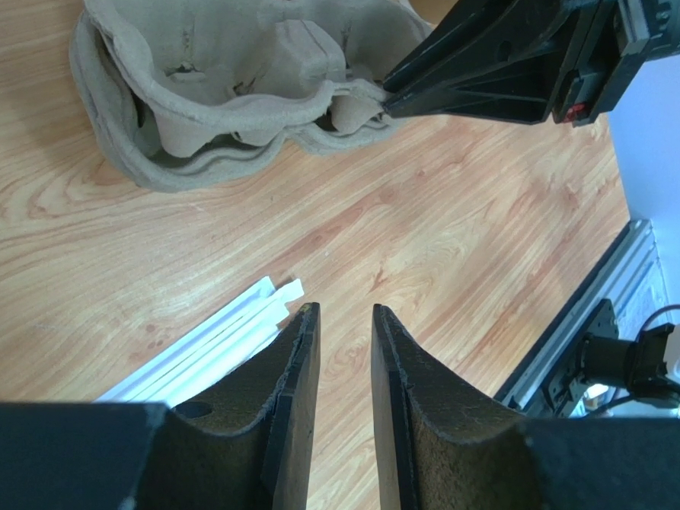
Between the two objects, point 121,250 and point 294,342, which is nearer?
point 294,342

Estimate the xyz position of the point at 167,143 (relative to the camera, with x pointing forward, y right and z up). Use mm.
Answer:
(249, -86, 56)

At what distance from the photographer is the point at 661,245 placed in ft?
2.732

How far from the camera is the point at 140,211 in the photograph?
307 millimetres

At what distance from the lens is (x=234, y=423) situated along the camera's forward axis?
68mm

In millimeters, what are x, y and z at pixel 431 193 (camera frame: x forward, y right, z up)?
(475, 88, 59)

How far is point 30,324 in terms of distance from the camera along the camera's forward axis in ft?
0.890

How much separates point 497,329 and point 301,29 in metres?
0.396

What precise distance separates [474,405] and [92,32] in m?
0.255

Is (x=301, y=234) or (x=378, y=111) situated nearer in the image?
(x=378, y=111)

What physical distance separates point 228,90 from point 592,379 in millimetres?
581

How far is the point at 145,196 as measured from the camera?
0.309 meters

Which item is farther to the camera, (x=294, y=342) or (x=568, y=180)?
(x=568, y=180)

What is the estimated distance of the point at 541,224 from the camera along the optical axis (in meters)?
0.601

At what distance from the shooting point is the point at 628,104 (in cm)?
71.7

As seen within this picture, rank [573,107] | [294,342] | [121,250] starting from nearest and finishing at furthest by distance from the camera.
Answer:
[294,342]
[573,107]
[121,250]

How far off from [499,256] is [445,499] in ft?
1.714

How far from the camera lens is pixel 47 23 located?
27.5cm

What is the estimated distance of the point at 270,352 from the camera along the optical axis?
0.340 ft

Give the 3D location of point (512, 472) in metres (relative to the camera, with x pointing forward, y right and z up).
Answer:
(0.033, 0.012, -0.015)

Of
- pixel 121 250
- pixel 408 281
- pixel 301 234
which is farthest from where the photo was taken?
pixel 408 281

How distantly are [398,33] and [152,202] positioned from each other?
18.9 centimetres

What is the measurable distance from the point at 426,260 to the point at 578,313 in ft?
1.010
